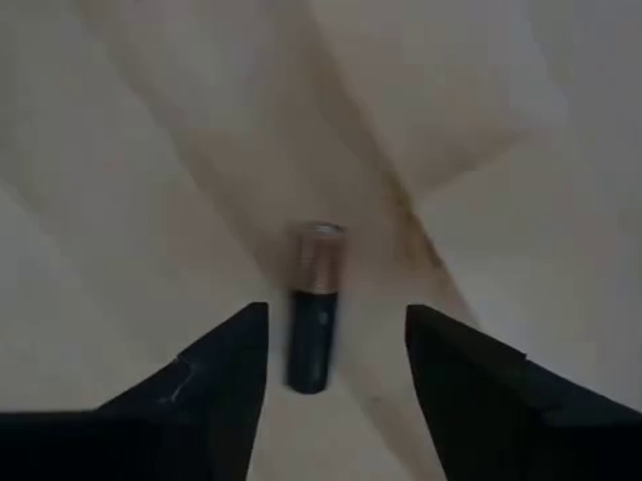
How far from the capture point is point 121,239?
0.124m

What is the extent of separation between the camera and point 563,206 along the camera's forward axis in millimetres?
122

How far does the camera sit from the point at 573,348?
13.7 centimetres

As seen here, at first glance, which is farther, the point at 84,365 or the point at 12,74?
the point at 84,365

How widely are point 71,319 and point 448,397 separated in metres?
0.114

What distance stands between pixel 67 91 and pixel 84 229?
0.126 ft

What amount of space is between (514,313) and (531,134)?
5.3 centimetres

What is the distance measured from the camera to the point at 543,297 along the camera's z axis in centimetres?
13.1

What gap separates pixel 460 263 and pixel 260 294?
59 millimetres

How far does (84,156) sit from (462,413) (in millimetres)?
113

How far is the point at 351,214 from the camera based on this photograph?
12.2 cm

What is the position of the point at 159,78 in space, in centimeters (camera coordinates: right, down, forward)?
(-4.2, -4.2, 11.0)

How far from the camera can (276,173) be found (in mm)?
118

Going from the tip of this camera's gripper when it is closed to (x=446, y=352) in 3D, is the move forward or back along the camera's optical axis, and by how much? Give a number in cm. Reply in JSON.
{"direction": "back", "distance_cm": 2.2}

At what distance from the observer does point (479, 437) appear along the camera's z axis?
2.97 inches

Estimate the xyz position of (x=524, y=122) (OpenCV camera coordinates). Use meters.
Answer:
(0.053, -0.031, 0.115)

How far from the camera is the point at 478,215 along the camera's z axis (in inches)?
4.83

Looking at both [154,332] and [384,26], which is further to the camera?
[154,332]

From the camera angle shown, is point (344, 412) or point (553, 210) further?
point (344, 412)

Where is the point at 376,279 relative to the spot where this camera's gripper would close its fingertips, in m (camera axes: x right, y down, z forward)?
(0.011, -0.008, 0.019)

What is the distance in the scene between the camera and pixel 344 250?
126 mm

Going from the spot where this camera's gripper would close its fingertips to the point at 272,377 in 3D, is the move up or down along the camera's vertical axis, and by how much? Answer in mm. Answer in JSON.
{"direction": "down", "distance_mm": 25}

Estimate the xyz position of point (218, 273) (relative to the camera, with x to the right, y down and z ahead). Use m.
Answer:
(-0.031, 0.010, 0.128)

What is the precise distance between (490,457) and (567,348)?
0.080 m

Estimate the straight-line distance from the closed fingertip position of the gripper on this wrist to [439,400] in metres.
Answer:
0.030
